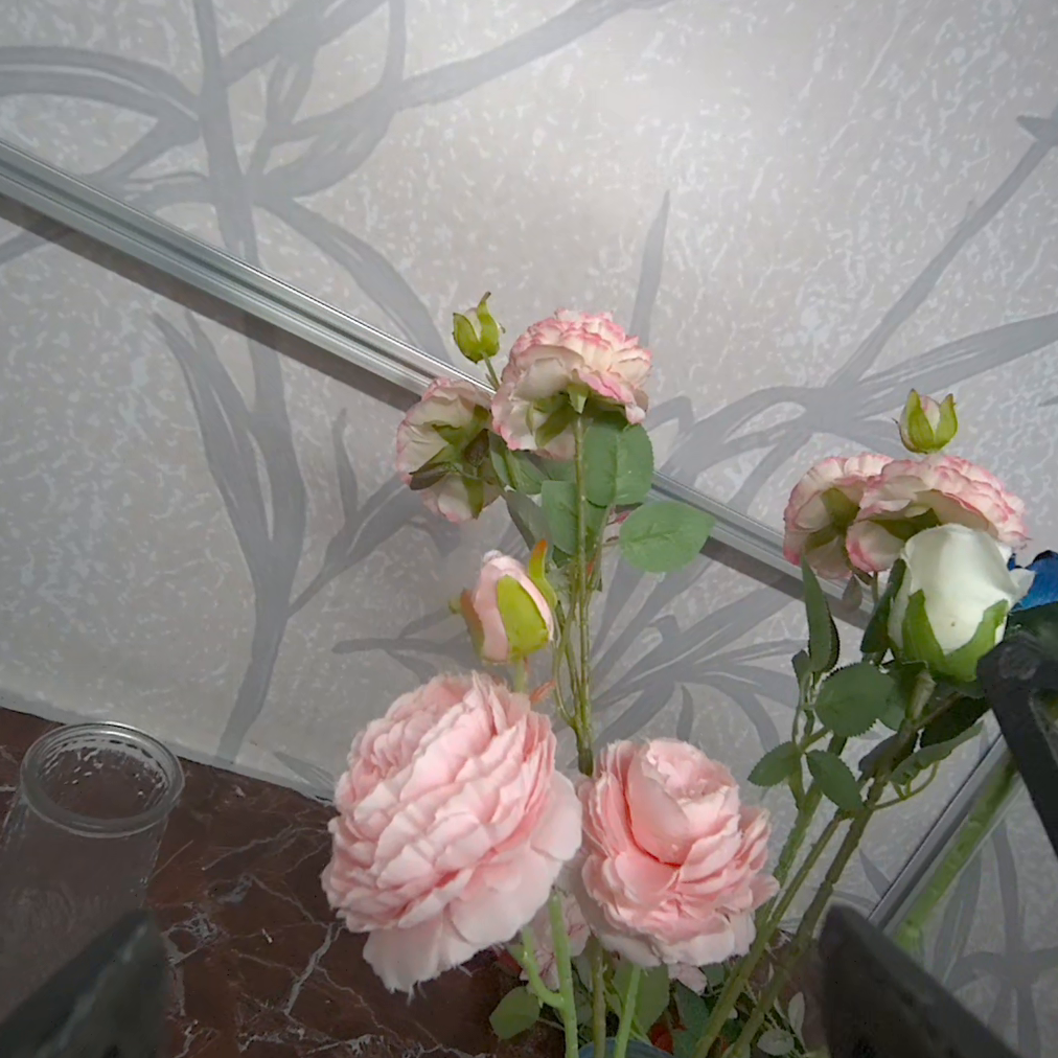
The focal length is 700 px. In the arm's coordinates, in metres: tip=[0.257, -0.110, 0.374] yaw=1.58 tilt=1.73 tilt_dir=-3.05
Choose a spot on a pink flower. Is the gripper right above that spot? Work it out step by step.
Pink flower: at (460, 814)
Going straight down, the gripper lands: below the image
Error right in the image ≈ 0.008 m
Error up in the image ≈ 0.068 m
Image right, in the arm's axes = (cos(yaw), sin(yaw)) = (cos(1.58), sin(1.58)) = (-0.009, 1.000)
Image up, in the arm's axes = (-sin(yaw), cos(yaw)) = (-1.000, -0.009)
Move = error right · image right + error up · image up = 0.008 · (-0.009, 1.000) + 0.068 · (-1.000, -0.009) = (-0.068, 0.007) m
Goal = tip + move = (0.257, -0.110) + (-0.068, 0.007) = (0.189, -0.103) m
Distance to move = √((-0.068)² + 0.007²) = 0.068 m
Lined up (within 0.02 m)? 0.068 ≥ 0.02, so no
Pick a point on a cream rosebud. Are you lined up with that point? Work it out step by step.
Cream rosebud: at (962, 588)
Going straight down, the gripper lands: below the image
Error right in the image ≈ 0.181 m
Error up in the image ≈ 0.189 m
Image right, in the arm's axes = (cos(yaw), sin(yaw)) = (cos(1.58), sin(1.58)) = (-0.009, 1.000)
Image up, in the arm's axes = (-sin(yaw), cos(yaw)) = (-1.000, -0.009)
Move = error right · image right + error up · image up = 0.181 · (-0.009, 1.000) + 0.189 · (-1.000, -0.009) = (-0.191, 0.179) m
Goal = tip + move = (0.257, -0.110) + (-0.191, 0.179) = (0.066, 0.069) m
Distance to move = √((-0.191)² + 0.179²) = 0.262 m
Lined up (within 0.02 m)? 0.262 ≥ 0.02, so no
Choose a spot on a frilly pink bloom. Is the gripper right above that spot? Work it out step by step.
Frilly pink bloom: at (578, 348)
Going straight down, the gripper lands: below the image
Error right in the image ≈ 0.008 m
Error up in the image ≈ 0.248 m
Image right, in the arm's axes = (cos(yaw), sin(yaw)) = (cos(1.58), sin(1.58)) = (-0.009, 1.000)
Image up, in the arm's axes = (-sin(yaw), cos(yaw)) = (-1.000, -0.009)
Move = error right · image right + error up · image up = 0.008 · (-0.009, 1.000) + 0.248 · (-1.000, -0.009) = (-0.248, 0.006) m
Goal = tip + move = (0.257, -0.110) + (-0.248, 0.006) = (0.009, -0.104) m
Distance to move = √((-0.248)² + 0.006²) = 0.248 m
Lined up (within 0.02 m)? 0.248 ≥ 0.02, so no
